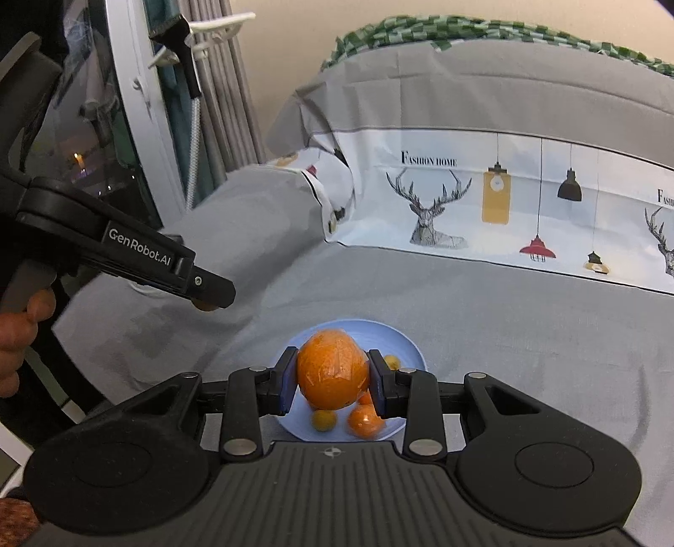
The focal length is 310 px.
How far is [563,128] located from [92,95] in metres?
2.049

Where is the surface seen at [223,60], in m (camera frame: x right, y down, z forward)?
(-0.371, -0.762, 0.833)

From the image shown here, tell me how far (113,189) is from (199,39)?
3.949 feet

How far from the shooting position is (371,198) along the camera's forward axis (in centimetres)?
71.5

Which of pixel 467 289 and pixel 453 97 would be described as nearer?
pixel 467 289

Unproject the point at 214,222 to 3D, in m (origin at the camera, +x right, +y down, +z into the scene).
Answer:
(-0.188, -0.098, 0.475)

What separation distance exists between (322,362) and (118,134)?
1980 millimetres

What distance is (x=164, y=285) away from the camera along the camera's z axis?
0.464 feet

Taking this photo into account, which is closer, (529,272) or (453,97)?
(529,272)

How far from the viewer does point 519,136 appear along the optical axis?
1.690 ft

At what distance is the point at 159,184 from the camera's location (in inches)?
40.38

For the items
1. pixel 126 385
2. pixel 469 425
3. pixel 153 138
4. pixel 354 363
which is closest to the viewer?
pixel 469 425

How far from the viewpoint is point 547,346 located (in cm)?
36.7

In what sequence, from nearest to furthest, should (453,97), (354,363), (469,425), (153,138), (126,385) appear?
(469,425), (354,363), (126,385), (453,97), (153,138)

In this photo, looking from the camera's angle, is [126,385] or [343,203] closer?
[126,385]

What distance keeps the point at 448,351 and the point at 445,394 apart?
34.2 centimetres

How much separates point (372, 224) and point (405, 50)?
17.13 inches

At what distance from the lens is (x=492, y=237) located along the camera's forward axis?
23.44 inches

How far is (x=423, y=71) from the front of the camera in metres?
0.562

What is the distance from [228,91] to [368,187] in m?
0.639

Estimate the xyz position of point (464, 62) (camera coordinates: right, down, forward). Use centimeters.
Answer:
(28.5, -47.4, 51.1)

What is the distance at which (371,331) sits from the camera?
43.8cm

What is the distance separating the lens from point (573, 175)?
479 mm
